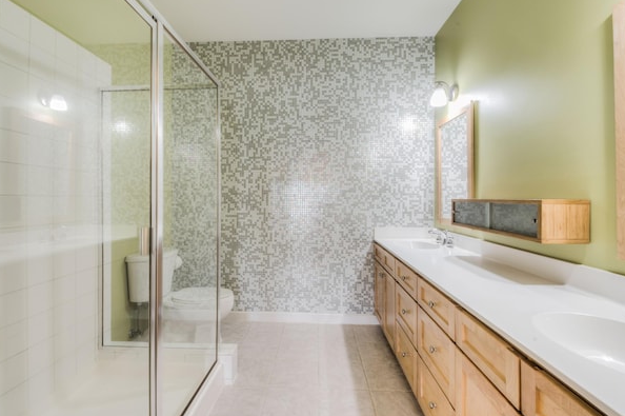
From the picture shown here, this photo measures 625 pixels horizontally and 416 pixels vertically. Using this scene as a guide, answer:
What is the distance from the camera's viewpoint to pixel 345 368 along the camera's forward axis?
204cm

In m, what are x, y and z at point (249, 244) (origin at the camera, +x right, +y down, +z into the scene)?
(-0.59, 0.35, 2.82)

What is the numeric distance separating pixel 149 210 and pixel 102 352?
3.68ft

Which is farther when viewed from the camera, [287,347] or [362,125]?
[362,125]

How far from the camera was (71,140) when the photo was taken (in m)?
1.61

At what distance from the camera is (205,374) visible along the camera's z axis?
5.57ft

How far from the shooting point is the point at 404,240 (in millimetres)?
2649

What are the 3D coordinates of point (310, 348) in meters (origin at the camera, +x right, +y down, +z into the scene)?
(-0.01, 1.09, 2.31)

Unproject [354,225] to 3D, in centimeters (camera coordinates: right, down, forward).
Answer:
(39, 17, 279)

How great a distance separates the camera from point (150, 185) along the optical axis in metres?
1.30

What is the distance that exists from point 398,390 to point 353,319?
38.8 inches

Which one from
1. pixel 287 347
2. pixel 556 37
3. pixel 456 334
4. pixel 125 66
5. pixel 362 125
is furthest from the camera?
pixel 362 125

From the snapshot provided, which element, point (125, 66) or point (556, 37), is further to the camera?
point (125, 66)

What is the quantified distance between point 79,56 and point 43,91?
37 centimetres

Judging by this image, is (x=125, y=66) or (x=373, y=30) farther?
(x=373, y=30)

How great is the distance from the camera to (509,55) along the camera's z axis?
175cm

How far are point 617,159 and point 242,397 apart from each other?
6.87ft

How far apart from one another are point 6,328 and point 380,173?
8.57 feet

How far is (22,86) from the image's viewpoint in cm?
137

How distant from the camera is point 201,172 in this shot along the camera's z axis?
85.2 inches

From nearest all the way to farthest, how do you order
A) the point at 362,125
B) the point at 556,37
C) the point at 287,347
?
1. the point at 556,37
2. the point at 287,347
3. the point at 362,125

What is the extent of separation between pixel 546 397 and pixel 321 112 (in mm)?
2525

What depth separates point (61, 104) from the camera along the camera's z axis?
1576 millimetres
